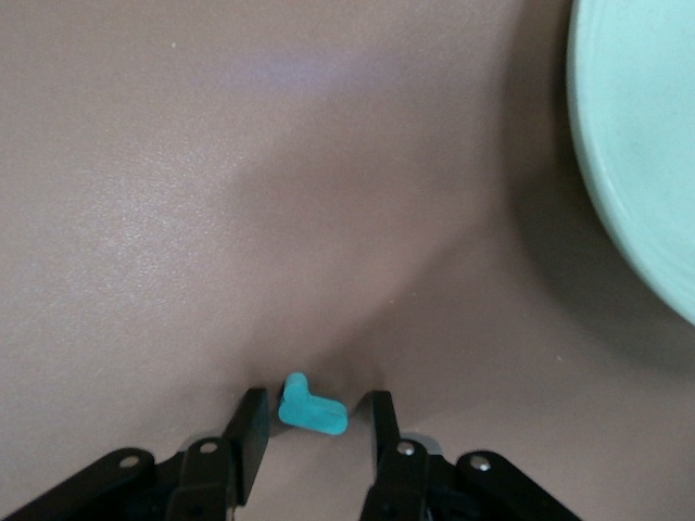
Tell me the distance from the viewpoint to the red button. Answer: I don't see the red button anywhere in the frame.
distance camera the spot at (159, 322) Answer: 5.9 inches
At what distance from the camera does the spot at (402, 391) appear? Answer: 6.2 inches
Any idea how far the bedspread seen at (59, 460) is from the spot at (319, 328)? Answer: I can't tell, because I don't see any bedspread.
